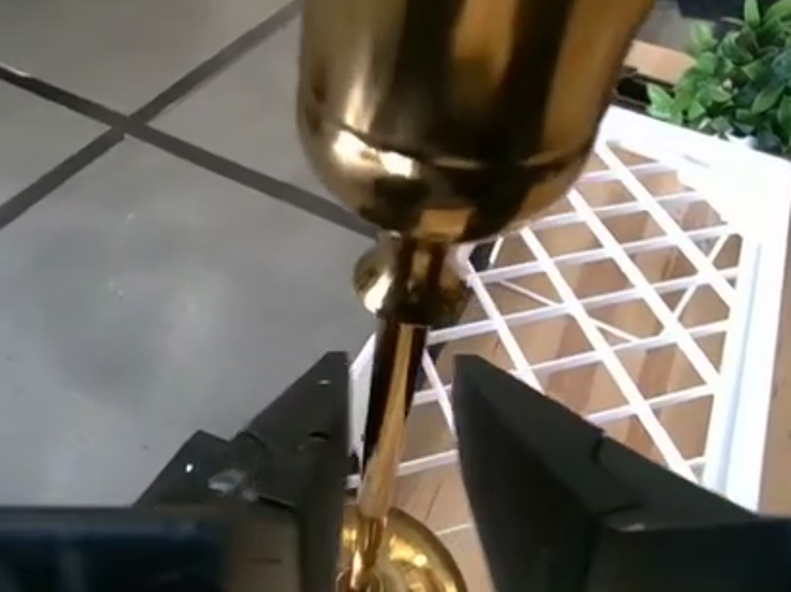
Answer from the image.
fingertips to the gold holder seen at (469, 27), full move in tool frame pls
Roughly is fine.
Right by 0 cm, up by 6 cm, back by 3 cm
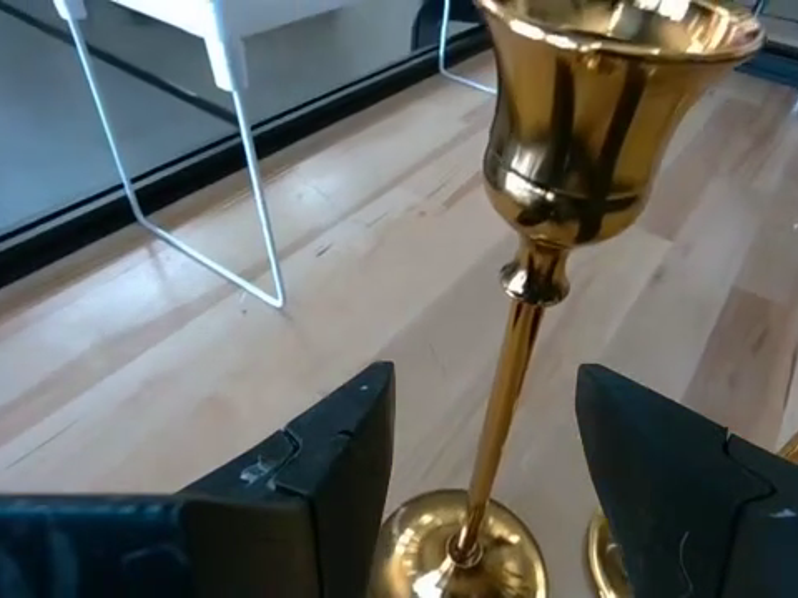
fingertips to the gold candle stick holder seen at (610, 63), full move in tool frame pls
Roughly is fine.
Right by 1 cm, up by 6 cm, back by 3 cm
